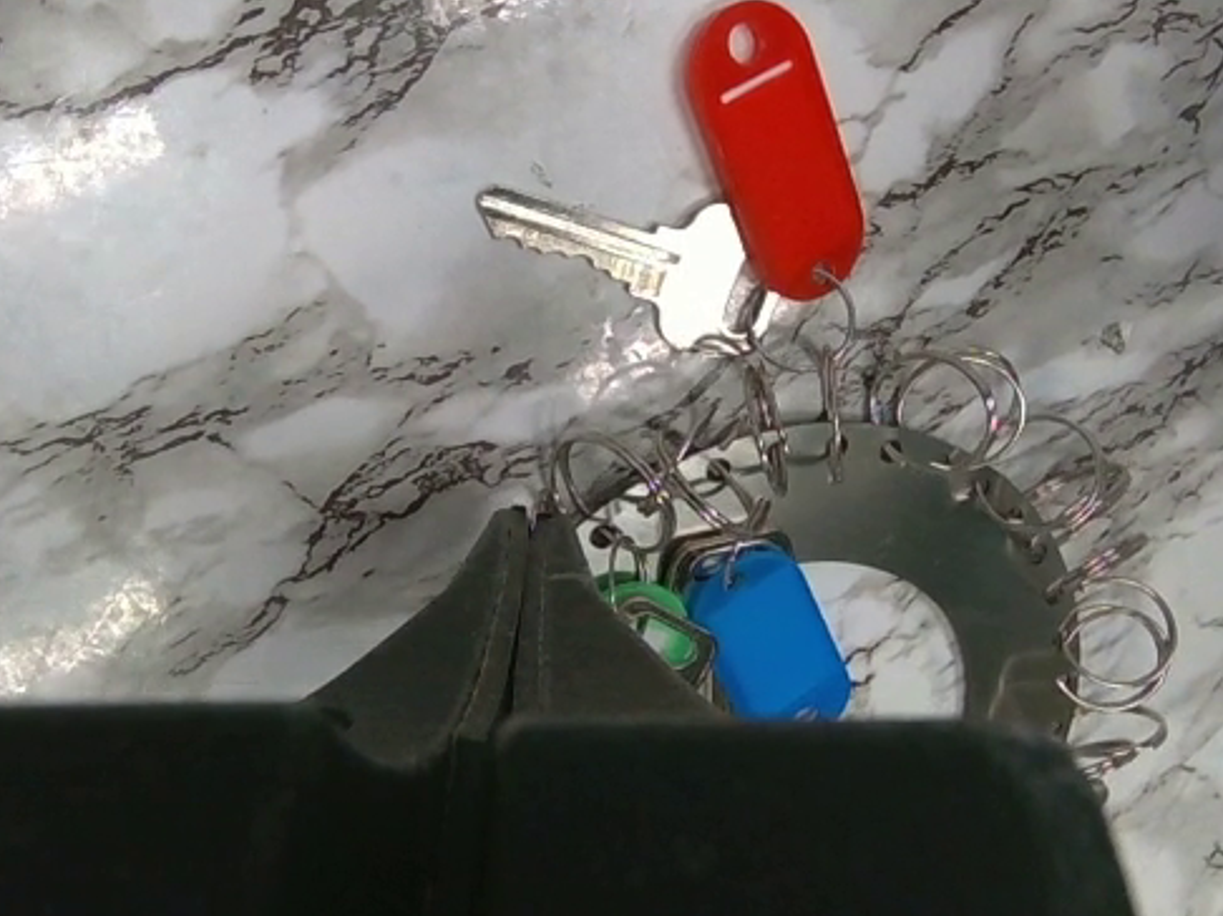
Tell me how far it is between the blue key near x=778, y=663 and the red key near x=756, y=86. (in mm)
99 millimeters
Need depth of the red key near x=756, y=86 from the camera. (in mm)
152 millimeters
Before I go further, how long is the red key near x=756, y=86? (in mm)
48 millimeters
